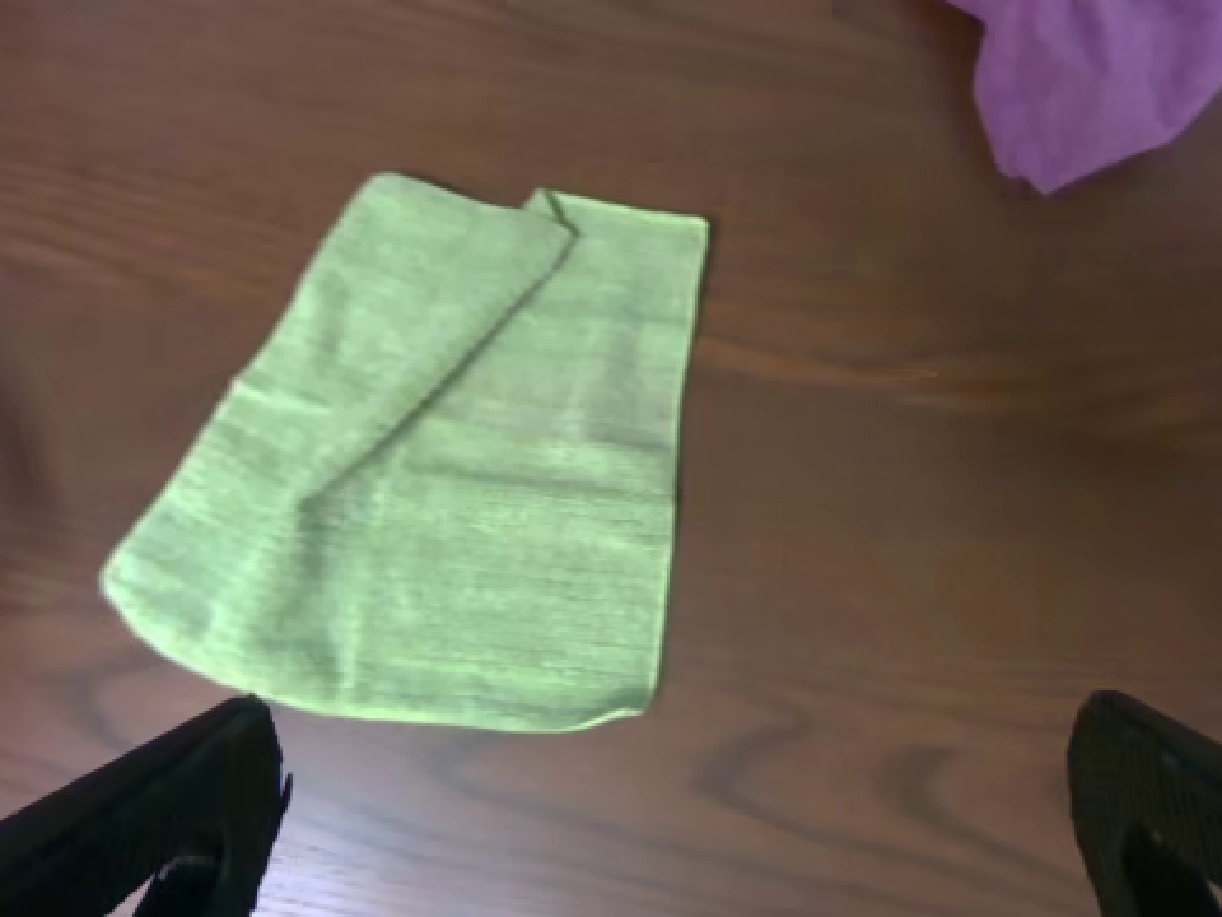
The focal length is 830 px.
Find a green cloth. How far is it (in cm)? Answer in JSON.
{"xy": [390, 561], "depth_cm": 43.4}
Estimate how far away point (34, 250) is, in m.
0.479
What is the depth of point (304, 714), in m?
0.419
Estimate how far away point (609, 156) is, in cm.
49.4
